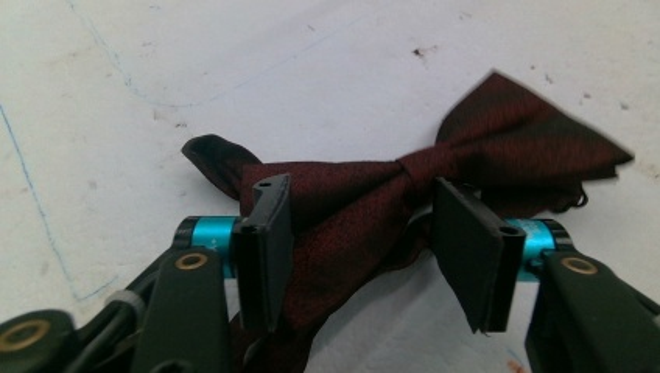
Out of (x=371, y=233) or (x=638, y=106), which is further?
(x=638, y=106)

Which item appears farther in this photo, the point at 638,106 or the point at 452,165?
the point at 638,106

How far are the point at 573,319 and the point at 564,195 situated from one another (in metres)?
0.061

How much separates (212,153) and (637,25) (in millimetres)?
211

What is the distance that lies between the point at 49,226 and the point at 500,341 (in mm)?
160

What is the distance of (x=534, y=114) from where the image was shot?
0.108 metres

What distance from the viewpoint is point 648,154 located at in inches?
5.05

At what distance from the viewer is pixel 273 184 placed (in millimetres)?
88

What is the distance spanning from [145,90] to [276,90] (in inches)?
2.51

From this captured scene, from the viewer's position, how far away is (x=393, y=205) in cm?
9.5

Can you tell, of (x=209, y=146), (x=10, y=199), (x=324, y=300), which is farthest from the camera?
(x=10, y=199)

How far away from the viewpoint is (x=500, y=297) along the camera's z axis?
0.223 ft

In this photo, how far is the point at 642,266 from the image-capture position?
0.350 feet

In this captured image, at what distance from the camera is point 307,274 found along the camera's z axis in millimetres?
87

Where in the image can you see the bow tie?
[514, 132]

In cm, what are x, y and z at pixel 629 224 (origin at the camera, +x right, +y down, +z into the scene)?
(10.2, 1.3, 11.4)

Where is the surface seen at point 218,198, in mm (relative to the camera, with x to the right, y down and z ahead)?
(-41, 4, 123)

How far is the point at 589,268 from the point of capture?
0.208 feet
